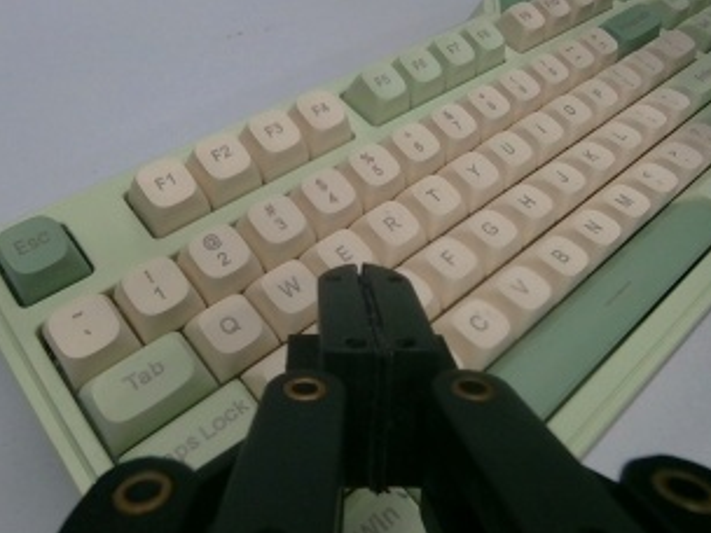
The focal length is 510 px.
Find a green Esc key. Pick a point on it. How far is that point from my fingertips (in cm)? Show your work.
Where the fingertips would meet: pixel (350, 312), depth ≈ 11.4 cm
Green Esc key: pixel (43, 260), depth ≈ 12.6 cm
Forward = object depth - fingertip depth = 12.6 - 11.4 = 1.2 cm
Right of the fingertips ≈ -7.5 cm
Down from the fingertips ≈ -1.2 cm
Total distance = sqrt(forward^2 + right^2 + down^2) = sqrt(1.2^2 + (-7.5)^2 + (-1.2)^2) = 7.7 cm
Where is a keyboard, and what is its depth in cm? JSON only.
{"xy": [548, 162], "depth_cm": 17.9}
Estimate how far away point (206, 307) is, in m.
0.134
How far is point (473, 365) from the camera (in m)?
0.128
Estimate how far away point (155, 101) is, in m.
0.222
